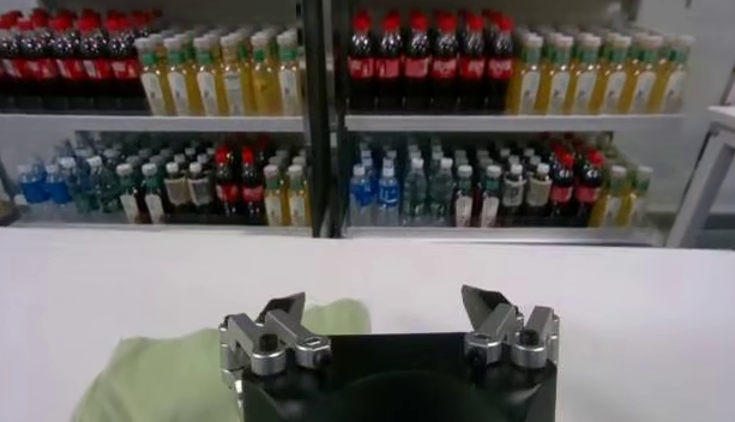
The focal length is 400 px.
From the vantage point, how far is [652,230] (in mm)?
1129

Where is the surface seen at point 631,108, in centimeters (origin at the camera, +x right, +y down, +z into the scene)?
(69.4, -27.0, 102.3)

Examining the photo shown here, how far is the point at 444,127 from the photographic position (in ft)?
3.41

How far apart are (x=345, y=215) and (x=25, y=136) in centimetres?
104.2

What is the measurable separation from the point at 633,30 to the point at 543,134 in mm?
358

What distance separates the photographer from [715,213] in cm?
179.1

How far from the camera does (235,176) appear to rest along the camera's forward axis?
1161 mm

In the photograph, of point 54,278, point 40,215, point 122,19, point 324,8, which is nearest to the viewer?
point 54,278

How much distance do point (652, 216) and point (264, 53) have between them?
1.18 m

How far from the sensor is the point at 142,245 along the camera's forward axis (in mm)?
381

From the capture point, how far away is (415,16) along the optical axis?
3.532 feet

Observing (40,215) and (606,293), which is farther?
(40,215)

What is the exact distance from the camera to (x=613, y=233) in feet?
3.79

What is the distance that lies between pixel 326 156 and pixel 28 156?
1.00m

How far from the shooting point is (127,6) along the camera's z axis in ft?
4.10

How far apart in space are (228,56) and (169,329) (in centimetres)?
90.8

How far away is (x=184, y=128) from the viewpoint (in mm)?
1075

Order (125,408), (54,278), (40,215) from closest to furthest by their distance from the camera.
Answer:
(125,408) → (54,278) → (40,215)

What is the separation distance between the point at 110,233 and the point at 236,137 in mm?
934

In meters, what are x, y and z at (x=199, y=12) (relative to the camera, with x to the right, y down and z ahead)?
(-0.525, -0.621, 1.251)

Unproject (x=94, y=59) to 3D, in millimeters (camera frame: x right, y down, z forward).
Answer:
(-706, -391, 1035)

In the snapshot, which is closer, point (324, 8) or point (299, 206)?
point (324, 8)

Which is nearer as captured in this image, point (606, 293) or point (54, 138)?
point (606, 293)
